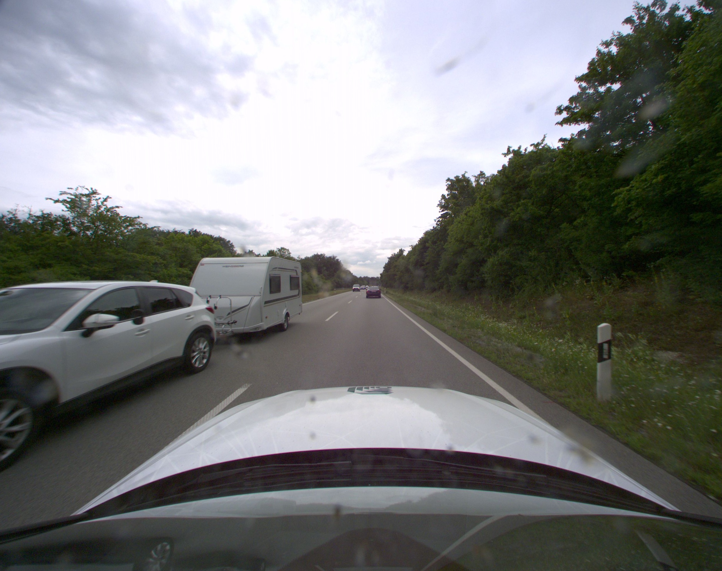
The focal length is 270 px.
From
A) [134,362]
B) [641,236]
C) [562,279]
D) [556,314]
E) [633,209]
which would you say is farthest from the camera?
[562,279]

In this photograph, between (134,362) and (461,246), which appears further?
(461,246)

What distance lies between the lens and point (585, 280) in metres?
11.4

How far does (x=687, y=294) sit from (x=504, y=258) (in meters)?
7.37

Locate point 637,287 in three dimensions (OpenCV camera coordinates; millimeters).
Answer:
(8346, 115, 8308)

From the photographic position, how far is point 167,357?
4138mm

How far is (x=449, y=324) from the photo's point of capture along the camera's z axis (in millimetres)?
9407

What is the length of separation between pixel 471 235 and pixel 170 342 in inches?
720

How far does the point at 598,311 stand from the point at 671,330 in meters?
2.47

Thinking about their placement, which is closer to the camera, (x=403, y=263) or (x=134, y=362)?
(x=134, y=362)

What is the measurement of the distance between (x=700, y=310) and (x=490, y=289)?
1094 cm

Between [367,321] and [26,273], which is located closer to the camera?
[367,321]

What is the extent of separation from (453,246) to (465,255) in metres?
2.76

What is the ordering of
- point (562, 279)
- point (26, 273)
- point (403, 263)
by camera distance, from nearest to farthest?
point (562, 279) < point (26, 273) < point (403, 263)

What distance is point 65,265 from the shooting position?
56.3ft

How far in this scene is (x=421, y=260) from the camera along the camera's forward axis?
35105mm

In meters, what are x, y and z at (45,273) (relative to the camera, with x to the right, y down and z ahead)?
(-17.03, -0.57, 14.37)

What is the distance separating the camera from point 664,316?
683cm

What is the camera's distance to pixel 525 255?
45.6ft

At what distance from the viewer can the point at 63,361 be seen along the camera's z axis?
303 centimetres

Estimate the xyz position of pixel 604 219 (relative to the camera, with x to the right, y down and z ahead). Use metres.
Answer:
(9.39, -2.50, 10.65)

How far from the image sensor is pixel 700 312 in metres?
6.27

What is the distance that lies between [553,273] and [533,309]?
2660 mm
